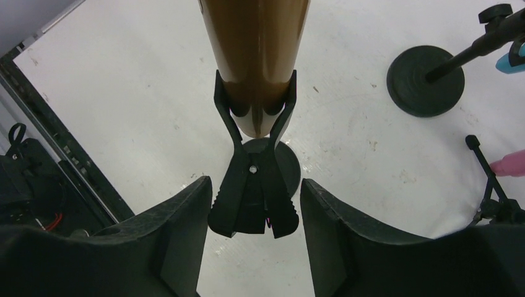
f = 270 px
If this image were displayed mirrored, would the pink microphone at x=509, y=166 show up on the right or left half? left
Would moving the gripper left in the camera's view bring it closer to the pink microphone at x=509, y=166? no
